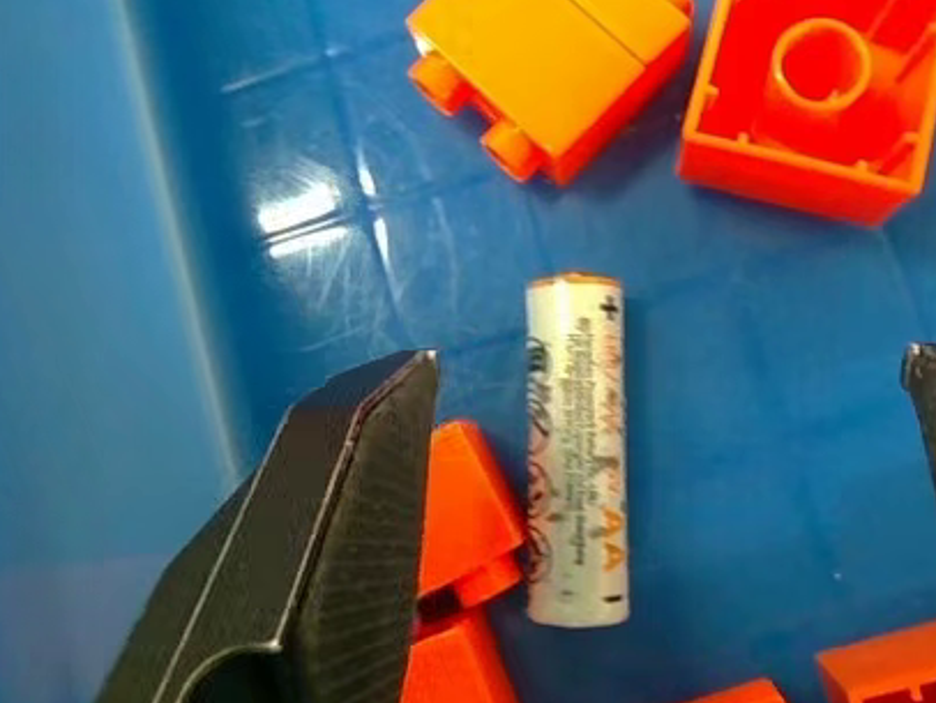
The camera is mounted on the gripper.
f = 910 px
width across the battery:
0.013 m
longest side of the battery:
0.049 m
